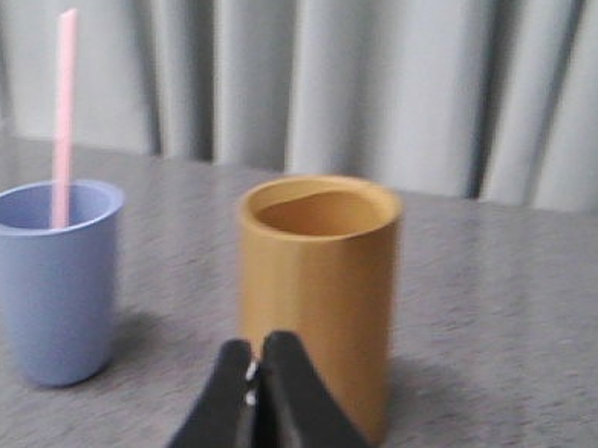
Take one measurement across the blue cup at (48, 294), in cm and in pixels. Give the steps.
Real size ≈ 12.1 cm
Opposite edges: (48, 182), (48, 386)
Apparent size = 386 − 182 = 204 px
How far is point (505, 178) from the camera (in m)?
0.70
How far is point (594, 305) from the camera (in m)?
0.53
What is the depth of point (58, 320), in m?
0.42
